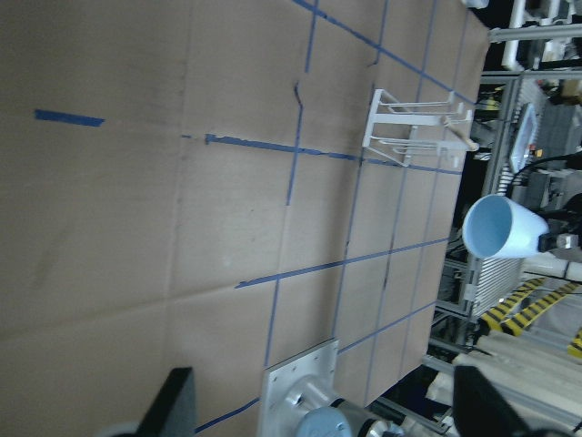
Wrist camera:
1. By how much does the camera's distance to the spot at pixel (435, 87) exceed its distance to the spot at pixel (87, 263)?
The spot at pixel (435, 87) is farther by 67.1 cm.
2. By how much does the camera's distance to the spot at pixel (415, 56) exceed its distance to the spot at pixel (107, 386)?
The spot at pixel (415, 56) is farther by 48.7 cm.
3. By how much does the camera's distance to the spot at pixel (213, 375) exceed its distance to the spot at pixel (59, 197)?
The spot at pixel (213, 375) is farther by 24.9 cm.
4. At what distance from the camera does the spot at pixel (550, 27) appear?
Estimated at 130.3 cm.
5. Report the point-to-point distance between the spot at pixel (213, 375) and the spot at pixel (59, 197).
Straight line: 40.3 cm.
